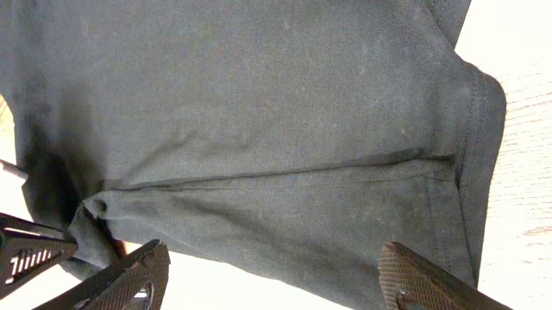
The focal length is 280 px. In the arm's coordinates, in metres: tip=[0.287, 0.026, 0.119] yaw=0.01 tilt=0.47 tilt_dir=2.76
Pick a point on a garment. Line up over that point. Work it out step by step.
Garment: pixel (265, 132)
Where the gripper would land: (348, 161)
Offset right in the picture: about -0.071 m
Offset up in the picture: about 0.017 m
Picture right, in the arm's axes = (cos(yaw), sin(yaw)) = (cos(0.01), sin(0.01)) = (1.000, 0.010)
Picture up, in the arm's axes = (-sin(yaw), cos(yaw)) = (-0.010, 1.000)
Move = offset right * picture right + offset up * picture up = -0.071 * (1.000, 0.010) + 0.017 * (-0.010, 1.000) = (-0.071, 0.016) m
New position = tip + move = (0.287, 0.026) + (-0.071, 0.016) = (0.216, 0.042) m
Length of the move = sqrt((-0.071)^2 + 0.016^2) = 0.073 m
Already lined up (within 0.02 m)? 0.073 >= 0.02, so no
